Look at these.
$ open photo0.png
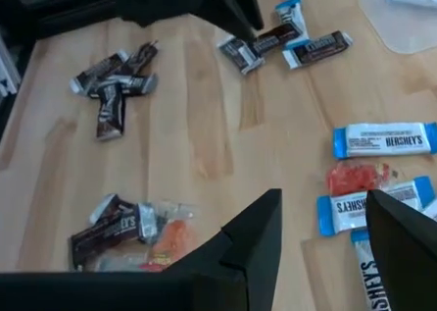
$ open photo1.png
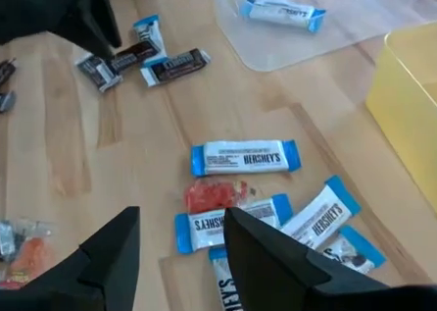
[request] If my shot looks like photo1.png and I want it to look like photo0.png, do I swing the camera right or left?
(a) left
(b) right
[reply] a
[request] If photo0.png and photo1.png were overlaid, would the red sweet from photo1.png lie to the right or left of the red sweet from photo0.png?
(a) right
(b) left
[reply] b
